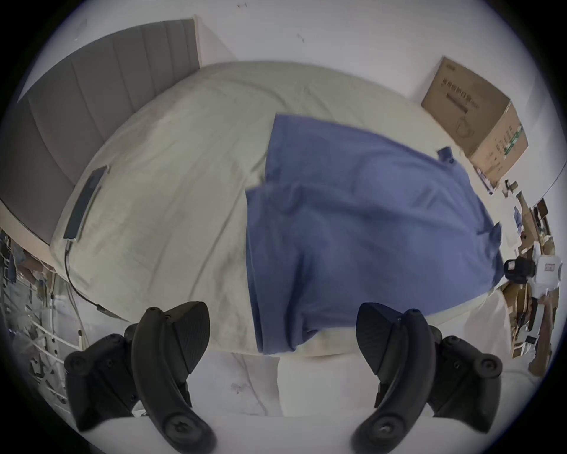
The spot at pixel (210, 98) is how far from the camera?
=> About 31.8 cm from the camera.
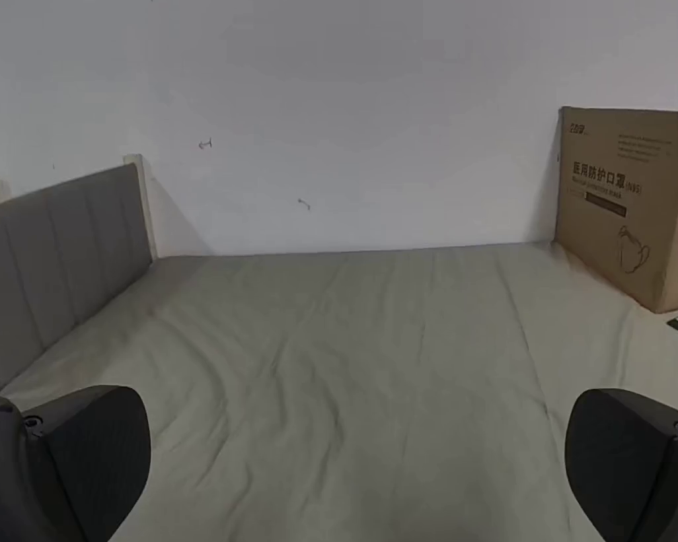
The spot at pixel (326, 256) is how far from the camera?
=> About 124.1 cm from the camera.
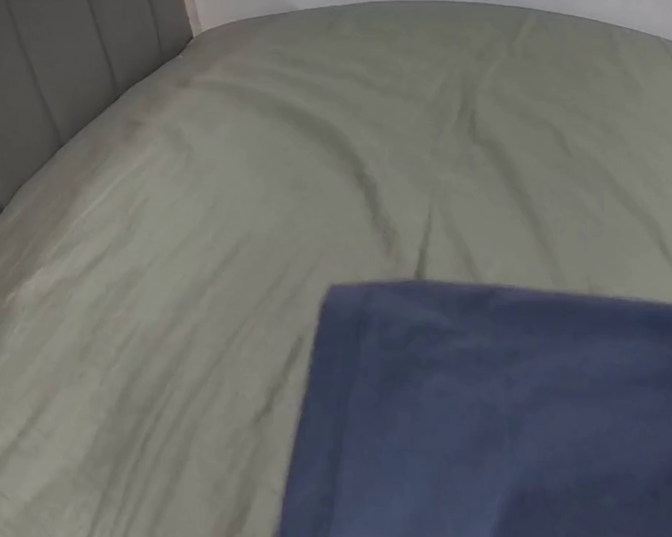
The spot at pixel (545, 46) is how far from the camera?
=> About 49.8 cm from the camera.
